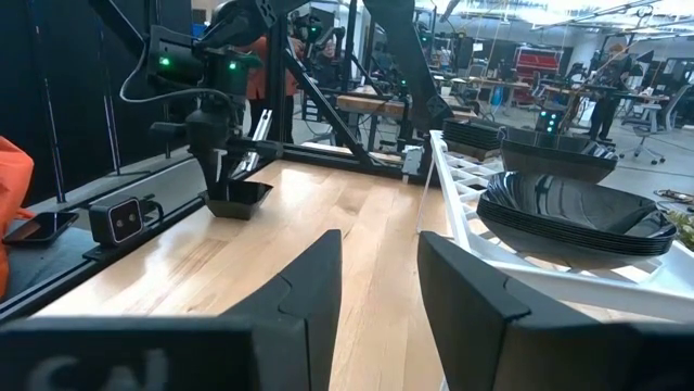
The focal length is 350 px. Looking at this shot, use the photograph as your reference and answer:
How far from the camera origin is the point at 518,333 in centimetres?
5.5

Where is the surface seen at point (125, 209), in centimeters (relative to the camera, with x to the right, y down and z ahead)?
(-26.1, 1.5, 40.9)

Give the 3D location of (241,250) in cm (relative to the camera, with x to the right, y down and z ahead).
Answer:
(-13.3, 6.7, 44.1)

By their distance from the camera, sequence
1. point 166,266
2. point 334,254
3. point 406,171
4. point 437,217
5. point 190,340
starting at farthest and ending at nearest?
point 406,171 > point 437,217 > point 166,266 > point 334,254 > point 190,340

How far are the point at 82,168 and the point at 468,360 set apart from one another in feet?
9.149

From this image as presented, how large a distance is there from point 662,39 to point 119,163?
5.468 m

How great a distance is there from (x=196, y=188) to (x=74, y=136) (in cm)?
214.3

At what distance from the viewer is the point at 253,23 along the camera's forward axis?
467 millimetres

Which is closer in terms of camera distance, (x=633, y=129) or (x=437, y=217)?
(x=437, y=217)

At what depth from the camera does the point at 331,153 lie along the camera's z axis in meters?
0.817

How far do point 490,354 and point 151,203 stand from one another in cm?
49.6

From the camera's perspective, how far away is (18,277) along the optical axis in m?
0.353

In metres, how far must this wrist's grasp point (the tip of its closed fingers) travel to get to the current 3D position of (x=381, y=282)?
0.313

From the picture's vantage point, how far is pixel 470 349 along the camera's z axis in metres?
0.072

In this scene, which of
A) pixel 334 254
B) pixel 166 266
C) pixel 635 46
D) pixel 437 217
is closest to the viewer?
pixel 334 254

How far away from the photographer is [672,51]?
383.2 cm

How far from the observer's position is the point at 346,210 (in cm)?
59.0

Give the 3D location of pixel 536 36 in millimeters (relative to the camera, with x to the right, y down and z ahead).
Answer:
(2169, -1835, 3994)

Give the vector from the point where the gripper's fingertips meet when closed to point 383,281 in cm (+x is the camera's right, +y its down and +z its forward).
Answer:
(3.2, 8.1, 30.1)

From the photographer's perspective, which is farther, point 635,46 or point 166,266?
point 635,46

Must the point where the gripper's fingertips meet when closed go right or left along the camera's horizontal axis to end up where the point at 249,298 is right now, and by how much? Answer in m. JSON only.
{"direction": "left", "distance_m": 0.029}

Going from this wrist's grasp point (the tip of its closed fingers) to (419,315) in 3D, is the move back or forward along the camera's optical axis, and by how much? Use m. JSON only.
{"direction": "forward", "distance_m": 0.253}

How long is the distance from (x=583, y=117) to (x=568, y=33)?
97.9cm

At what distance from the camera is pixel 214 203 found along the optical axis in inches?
19.96

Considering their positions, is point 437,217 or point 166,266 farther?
point 437,217

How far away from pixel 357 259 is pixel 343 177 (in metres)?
0.317

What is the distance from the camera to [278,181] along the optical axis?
0.677 meters
